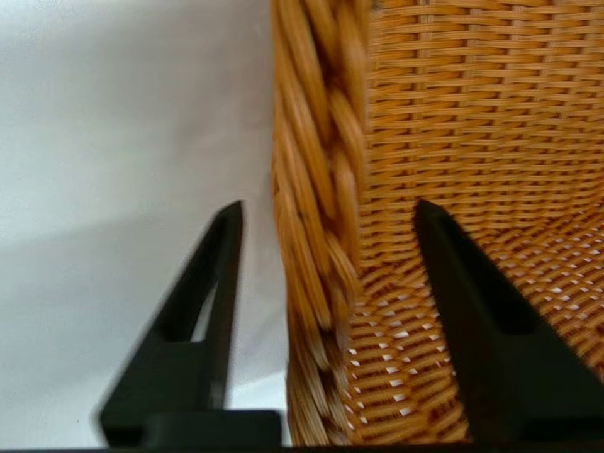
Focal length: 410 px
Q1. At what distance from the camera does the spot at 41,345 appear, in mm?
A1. around 149 millimeters

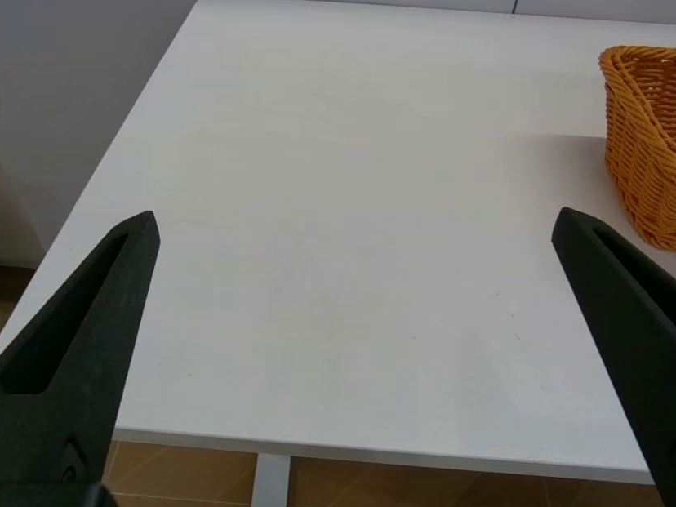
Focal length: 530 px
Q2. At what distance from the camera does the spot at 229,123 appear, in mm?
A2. around 480 millimeters

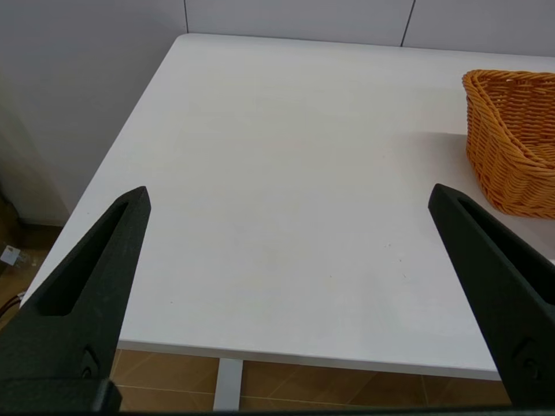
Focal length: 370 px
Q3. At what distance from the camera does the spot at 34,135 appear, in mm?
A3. around 873 millimeters

